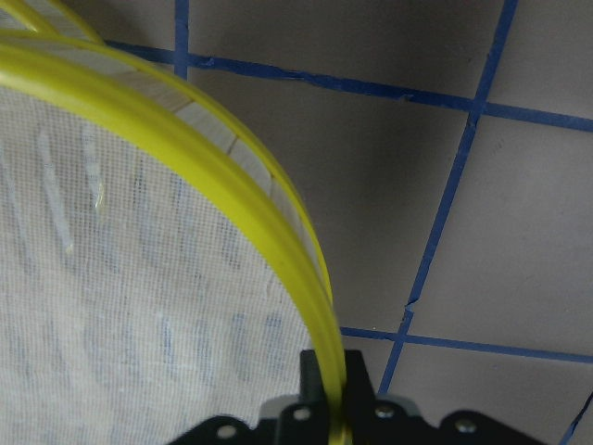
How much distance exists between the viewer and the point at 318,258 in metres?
0.14

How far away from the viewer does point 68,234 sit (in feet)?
0.46

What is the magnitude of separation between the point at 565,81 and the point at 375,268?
0.712ft

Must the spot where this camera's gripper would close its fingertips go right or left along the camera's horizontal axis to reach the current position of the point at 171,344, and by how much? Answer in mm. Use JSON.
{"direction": "left", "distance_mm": 58}

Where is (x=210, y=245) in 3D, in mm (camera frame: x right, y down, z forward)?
(-29, 7, 141)

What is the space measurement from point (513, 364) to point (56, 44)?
498mm

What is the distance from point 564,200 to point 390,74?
194 mm

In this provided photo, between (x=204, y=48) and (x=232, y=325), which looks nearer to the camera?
(x=232, y=325)

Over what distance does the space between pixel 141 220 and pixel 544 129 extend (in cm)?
33.7

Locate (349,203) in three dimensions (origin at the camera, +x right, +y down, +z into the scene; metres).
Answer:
(0.045, -0.017, 0.378)

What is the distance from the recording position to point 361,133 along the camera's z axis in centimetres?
35.1

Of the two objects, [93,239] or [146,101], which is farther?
[93,239]

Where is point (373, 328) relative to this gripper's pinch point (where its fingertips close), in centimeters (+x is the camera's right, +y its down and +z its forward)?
(6.5, 5.0, 27.8)

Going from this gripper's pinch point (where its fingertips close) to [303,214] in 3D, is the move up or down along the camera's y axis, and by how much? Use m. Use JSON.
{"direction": "up", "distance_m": 0.060}

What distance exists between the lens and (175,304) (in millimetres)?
151

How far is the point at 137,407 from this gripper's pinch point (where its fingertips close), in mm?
77

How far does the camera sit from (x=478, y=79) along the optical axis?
13.12 inches

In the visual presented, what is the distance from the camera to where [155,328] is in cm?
15.5

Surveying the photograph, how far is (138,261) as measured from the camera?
144 mm

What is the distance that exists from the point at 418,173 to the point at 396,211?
3.9 centimetres

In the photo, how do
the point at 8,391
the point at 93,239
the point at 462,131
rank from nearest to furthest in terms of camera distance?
the point at 93,239
the point at 8,391
the point at 462,131

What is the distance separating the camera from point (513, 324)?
437mm

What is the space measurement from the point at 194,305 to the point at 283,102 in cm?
22.8

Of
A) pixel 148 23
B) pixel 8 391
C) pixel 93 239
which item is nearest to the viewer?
pixel 93 239

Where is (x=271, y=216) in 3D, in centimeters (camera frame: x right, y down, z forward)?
(-0.7, -0.2, 10.7)

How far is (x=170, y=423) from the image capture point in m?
0.17

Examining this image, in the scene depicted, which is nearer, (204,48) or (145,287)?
(145,287)
